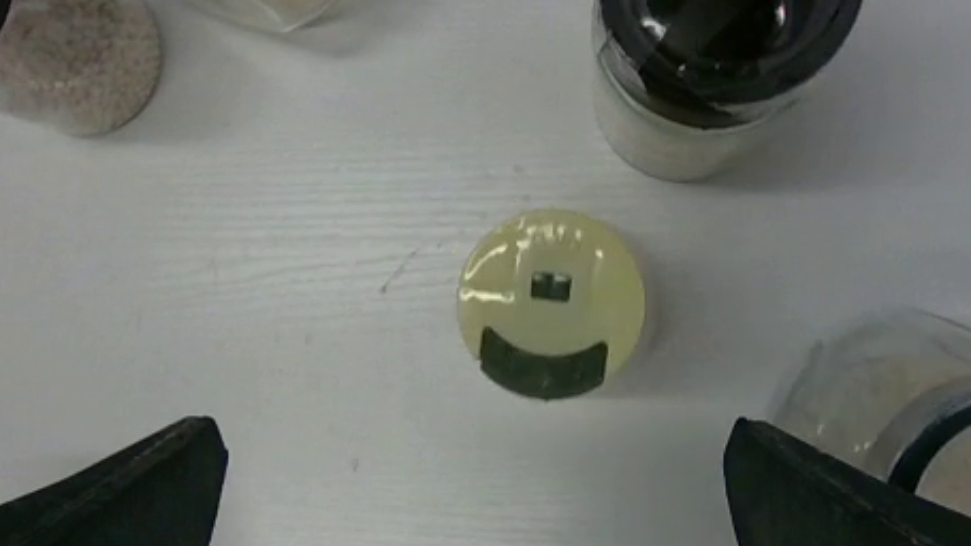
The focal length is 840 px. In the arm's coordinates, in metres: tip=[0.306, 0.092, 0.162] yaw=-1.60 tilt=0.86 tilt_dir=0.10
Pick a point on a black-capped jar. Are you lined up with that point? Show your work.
Black-capped jar: at (728, 3)
Spot straight below the gripper: (508, 401)
Gap right in the picture ≈ 0.052 m
Gap up in the picture ≈ 0.093 m
Picture right, in the arm's axes = (cos(yaw), sin(yaw)) = (cos(-1.60), sin(-1.60)) = (-0.029, -1.000)
Picture up, in the arm's axes = (-sin(yaw), cos(yaw)) = (1.000, -0.029)
Move = gap right × picture right + gap up × picture up = 0.052 × (-0.029, -1.000) + 0.093 × (1.000, -0.029) = (0.091, -0.055) m
Goal = tip + move = (0.306, 0.092) + (0.091, -0.055) = (0.397, 0.037) m
Distance to move = √(0.091² + (-0.055)²) = 0.106 m
Lined up (within 0.02 m)? 0.106 ≥ 0.02, so no
